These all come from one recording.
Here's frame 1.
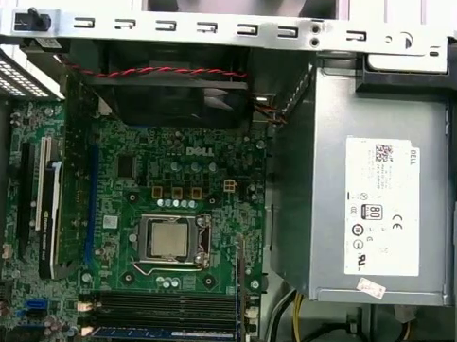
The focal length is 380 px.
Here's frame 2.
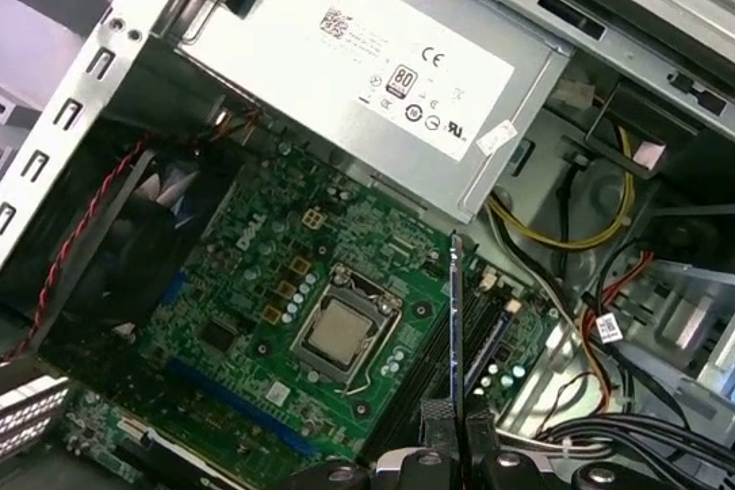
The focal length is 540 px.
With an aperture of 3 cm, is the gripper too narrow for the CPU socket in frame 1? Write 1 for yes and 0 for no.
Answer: 1
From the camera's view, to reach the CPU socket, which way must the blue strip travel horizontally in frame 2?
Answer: right
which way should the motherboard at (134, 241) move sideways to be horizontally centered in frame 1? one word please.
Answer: right
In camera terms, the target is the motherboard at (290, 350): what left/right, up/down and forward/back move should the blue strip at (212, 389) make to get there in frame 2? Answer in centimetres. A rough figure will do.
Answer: right by 5, up by 2, forward by 1
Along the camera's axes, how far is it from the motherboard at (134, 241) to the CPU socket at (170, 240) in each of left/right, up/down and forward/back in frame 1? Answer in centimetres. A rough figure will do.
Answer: right by 3, up by 0, back by 0
